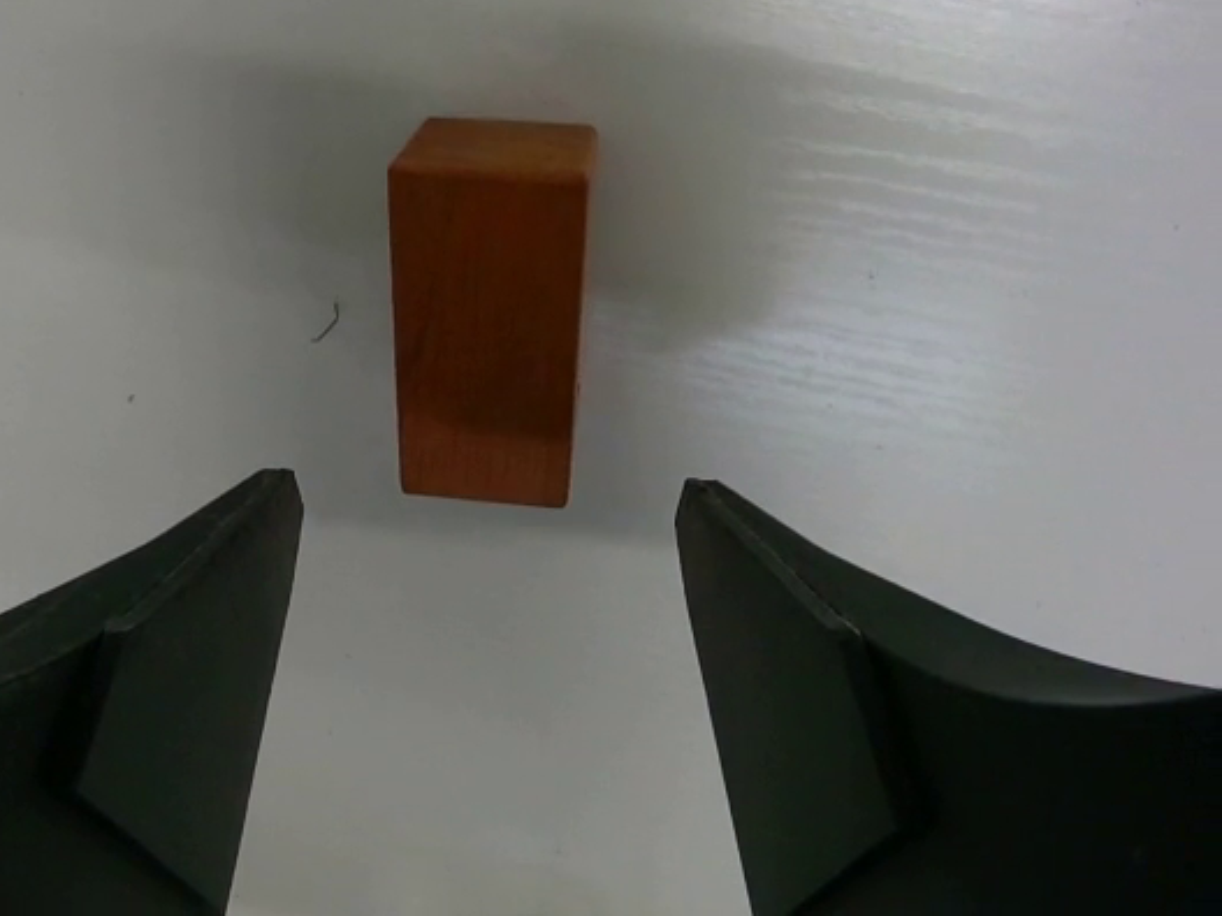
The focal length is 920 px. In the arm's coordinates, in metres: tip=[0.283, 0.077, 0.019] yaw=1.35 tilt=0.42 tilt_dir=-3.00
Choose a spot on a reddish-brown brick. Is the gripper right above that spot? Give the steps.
Reddish-brown brick: at (490, 311)
Going straight down, the gripper lands at: (487, 476)
Offset right in the picture: about 0.001 m
Offset up in the picture: about 0.031 m
Picture right, in the arm's axes = (cos(yaw), sin(yaw)) = (cos(1.35), sin(1.35)) = (0.219, 0.976)
Picture up, in the arm's axes = (-sin(yaw), cos(yaw)) = (-0.976, 0.219)
Move = offset right * picture right + offset up * picture up = 0.001 * (0.219, 0.976) + 0.031 * (-0.976, 0.219) = (-0.030, 0.008) m
Target = tip + move = (0.283, 0.077) + (-0.030, 0.008) = (0.253, 0.085) m
Length of the move = sqrt((-0.030)^2 + 0.008^2) = 0.031 m
Lined up (within 0.02 m)? 0.031 >= 0.02, so no
